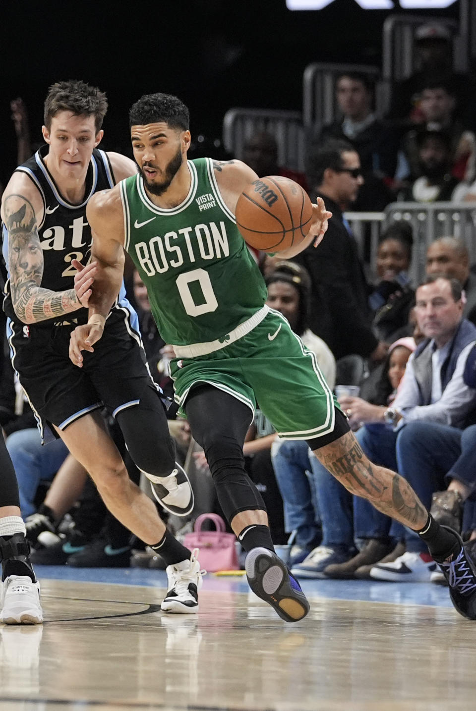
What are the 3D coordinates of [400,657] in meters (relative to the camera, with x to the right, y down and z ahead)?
(0.51, 0.95, 6.90)

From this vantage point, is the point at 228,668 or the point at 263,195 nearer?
the point at 228,668

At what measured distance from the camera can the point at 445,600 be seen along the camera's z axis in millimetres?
10703

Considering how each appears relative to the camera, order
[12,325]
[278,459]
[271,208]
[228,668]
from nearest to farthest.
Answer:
[228,668], [271,208], [12,325], [278,459]

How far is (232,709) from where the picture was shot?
17.3 feet

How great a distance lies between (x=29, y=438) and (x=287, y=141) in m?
9.83

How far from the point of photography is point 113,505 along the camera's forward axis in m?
9.65

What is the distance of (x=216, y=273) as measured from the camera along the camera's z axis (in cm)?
882

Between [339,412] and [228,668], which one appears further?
[339,412]

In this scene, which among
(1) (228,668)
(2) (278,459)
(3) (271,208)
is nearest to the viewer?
(1) (228,668)

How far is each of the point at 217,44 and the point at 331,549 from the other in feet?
51.8

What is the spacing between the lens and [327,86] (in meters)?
24.7

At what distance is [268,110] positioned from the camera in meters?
27.5

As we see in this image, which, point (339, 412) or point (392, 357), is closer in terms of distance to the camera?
point (339, 412)

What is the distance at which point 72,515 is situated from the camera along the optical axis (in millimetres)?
15977

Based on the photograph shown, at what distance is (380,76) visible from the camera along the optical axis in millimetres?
25687

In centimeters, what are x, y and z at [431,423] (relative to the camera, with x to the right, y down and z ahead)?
(109, 38, 1230)

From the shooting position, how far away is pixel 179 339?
29.5 ft

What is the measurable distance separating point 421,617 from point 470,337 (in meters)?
3.95

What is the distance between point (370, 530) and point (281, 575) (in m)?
5.31

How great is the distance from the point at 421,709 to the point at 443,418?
7.28 metres

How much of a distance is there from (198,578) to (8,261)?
170 centimetres

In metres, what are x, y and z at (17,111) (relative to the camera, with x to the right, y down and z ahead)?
(-1.85, -2.05, 18.37)
